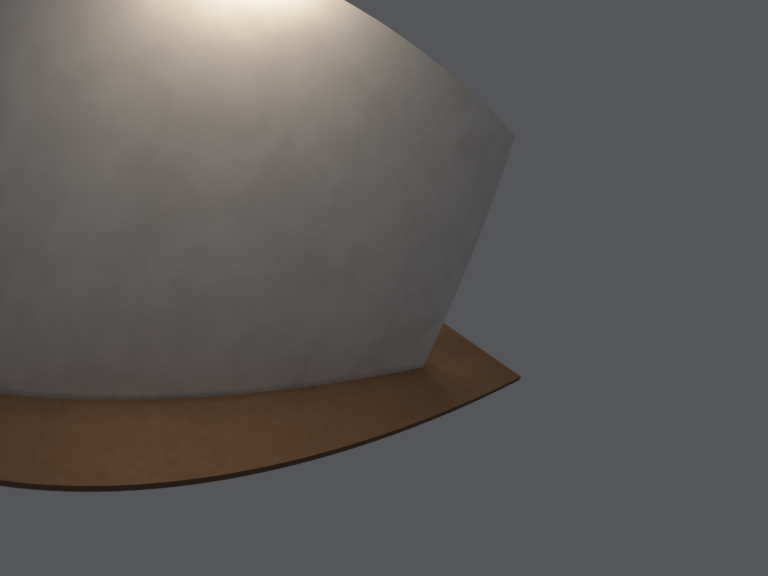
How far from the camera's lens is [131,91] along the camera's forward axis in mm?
714

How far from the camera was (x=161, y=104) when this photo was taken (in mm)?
820

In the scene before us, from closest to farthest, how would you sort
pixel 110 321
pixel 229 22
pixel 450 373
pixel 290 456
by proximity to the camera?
1. pixel 229 22
2. pixel 110 321
3. pixel 290 456
4. pixel 450 373

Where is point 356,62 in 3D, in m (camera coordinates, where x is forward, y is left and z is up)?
(1.212, 0.132, 1.087)

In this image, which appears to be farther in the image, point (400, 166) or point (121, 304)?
point (400, 166)

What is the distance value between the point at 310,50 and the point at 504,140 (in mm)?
1653

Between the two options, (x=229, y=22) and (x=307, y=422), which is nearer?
(x=229, y=22)

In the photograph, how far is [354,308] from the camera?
1925 mm

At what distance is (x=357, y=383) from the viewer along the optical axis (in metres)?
2.209

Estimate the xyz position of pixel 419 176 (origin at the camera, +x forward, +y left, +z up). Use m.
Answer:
(1.774, -0.214, 0.672)

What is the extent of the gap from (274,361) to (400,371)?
1.202 metres

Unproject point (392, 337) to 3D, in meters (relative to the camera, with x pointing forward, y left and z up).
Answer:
(2.293, -0.064, -0.370)

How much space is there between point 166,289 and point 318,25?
1.375 m

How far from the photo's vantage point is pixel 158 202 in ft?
3.243

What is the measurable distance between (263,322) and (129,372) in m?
0.799

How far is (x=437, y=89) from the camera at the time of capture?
1.551 metres

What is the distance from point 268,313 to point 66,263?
1.064 metres

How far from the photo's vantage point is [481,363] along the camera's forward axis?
3.272 meters

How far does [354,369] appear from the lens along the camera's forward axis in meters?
2.188

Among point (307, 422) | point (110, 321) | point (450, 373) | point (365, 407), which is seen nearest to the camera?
point (110, 321)

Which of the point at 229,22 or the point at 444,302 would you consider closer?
the point at 229,22

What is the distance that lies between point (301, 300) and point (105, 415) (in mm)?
1280

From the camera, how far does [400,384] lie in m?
2.386
